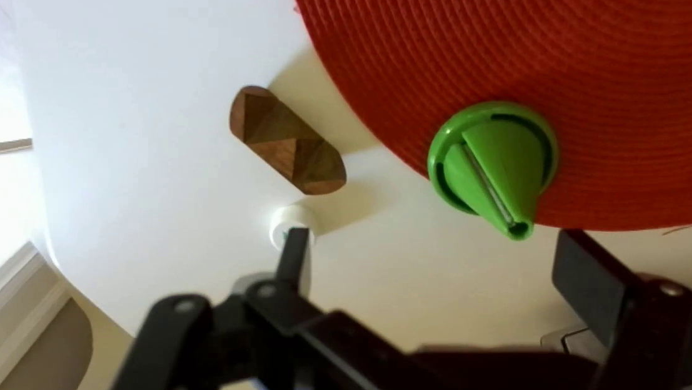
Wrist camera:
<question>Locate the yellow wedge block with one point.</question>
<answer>not in frame</answer>
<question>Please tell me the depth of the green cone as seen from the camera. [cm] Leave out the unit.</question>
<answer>21.8</answer>
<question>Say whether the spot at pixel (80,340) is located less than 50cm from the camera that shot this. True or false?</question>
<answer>false</answer>
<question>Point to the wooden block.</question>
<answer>(288,141)</answer>
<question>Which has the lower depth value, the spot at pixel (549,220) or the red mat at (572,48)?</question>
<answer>red mat at (572,48)</answer>
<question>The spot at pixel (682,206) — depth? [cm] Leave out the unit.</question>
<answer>27.3</answer>
